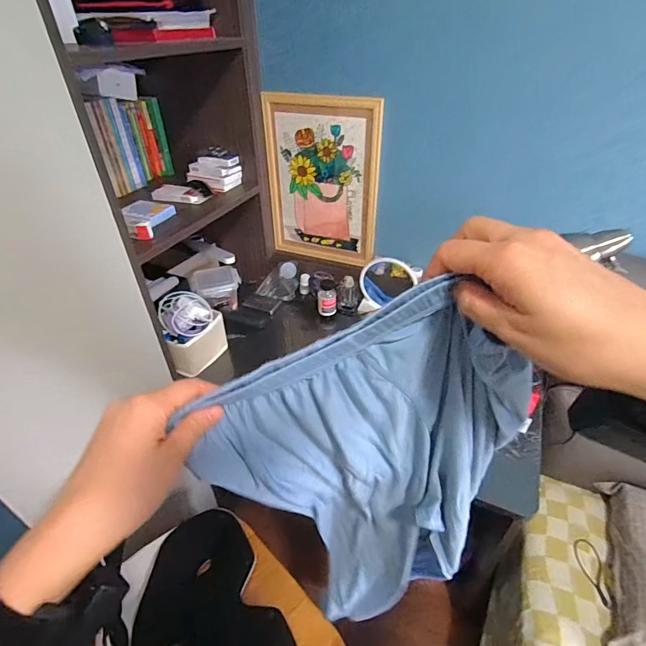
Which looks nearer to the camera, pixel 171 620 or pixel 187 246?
pixel 171 620

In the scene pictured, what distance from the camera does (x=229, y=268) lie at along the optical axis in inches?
48.99

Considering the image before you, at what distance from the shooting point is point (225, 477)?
1.105 feet

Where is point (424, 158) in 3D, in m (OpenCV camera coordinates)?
(0.284, -0.458, 1.089)

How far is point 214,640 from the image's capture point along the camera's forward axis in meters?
0.886

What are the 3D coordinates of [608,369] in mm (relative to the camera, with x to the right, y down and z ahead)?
(133, 22, 182)

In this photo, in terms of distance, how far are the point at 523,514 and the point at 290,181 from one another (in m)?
1.004

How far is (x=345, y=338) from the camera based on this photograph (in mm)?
259

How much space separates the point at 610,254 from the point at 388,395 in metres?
0.732

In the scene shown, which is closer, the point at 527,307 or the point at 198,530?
the point at 527,307

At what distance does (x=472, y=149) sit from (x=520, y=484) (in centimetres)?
81.0

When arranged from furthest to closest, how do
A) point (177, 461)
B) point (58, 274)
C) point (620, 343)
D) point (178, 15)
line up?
point (178, 15)
point (58, 274)
point (177, 461)
point (620, 343)

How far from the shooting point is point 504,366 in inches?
10.19

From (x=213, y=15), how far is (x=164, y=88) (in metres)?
0.325

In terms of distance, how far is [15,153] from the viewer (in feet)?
2.076

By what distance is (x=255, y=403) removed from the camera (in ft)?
1.001

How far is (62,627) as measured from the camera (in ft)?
2.180

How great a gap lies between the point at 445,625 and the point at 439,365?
1.335m

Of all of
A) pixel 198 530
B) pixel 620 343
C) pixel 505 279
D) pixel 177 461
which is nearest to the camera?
pixel 620 343

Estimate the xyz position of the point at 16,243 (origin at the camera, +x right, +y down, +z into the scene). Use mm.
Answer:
(-504, -131, 643)

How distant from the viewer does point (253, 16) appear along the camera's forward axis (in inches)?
36.23

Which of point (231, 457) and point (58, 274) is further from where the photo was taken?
point (58, 274)

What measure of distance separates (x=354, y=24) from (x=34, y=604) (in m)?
1.139
